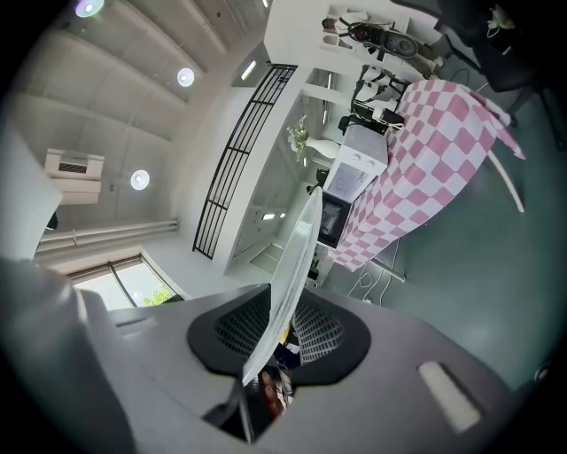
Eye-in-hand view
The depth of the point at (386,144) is 24 in.
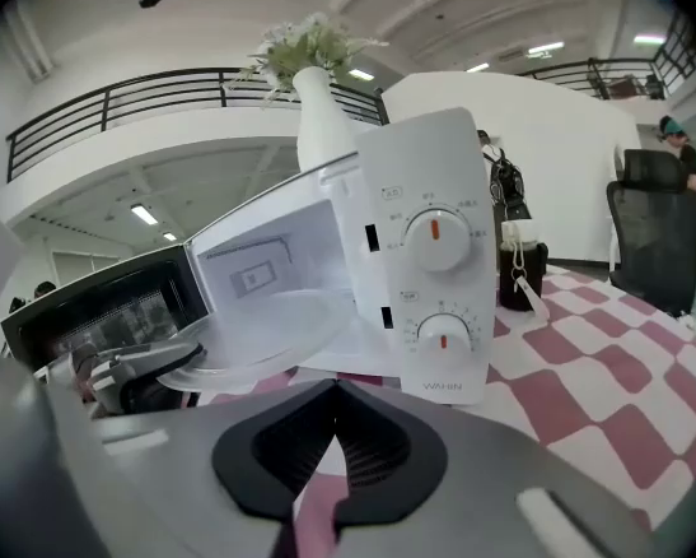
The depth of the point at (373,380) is 9 in.
